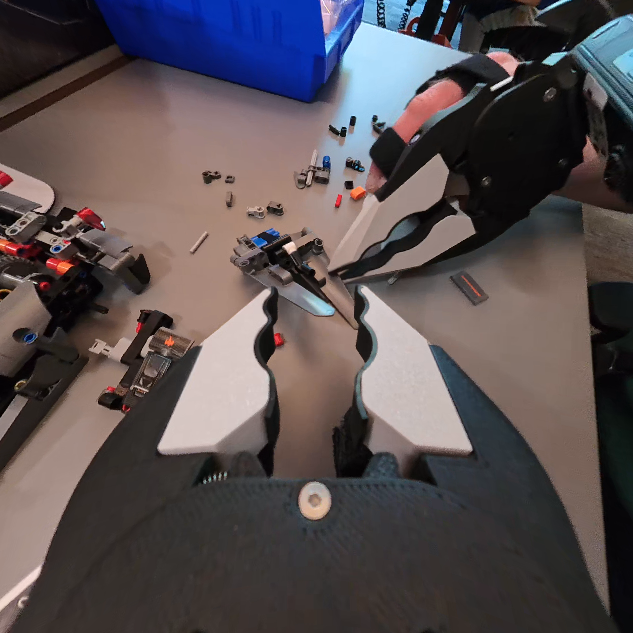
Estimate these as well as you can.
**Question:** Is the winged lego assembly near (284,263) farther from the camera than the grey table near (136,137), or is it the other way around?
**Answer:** The grey table.

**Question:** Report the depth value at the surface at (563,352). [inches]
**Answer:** About 8.4 in.

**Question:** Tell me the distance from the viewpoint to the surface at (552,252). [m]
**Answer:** About 0.263 m.

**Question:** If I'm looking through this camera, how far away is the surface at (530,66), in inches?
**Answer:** About 5.1 in.

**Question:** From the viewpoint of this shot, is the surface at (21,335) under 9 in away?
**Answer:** Yes.

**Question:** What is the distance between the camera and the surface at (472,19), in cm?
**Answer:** About 127.7 cm.

